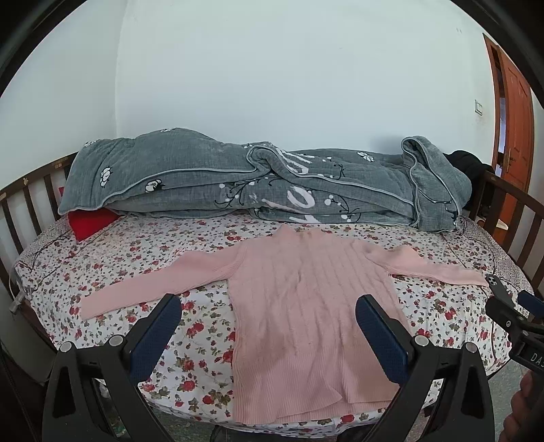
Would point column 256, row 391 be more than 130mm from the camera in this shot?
Yes

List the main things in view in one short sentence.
A bed with a floral sheet, a pink long-sleeved top, a rolled grey quilt, a red item, a black item, a wooden door and black gripper fingers are in view.

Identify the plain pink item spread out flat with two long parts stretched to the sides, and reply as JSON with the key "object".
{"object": "long-sleeved top"}

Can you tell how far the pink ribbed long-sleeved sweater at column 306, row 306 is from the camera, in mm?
374mm

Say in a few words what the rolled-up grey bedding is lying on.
the bed with the floral sheet

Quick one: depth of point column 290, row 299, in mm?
389mm

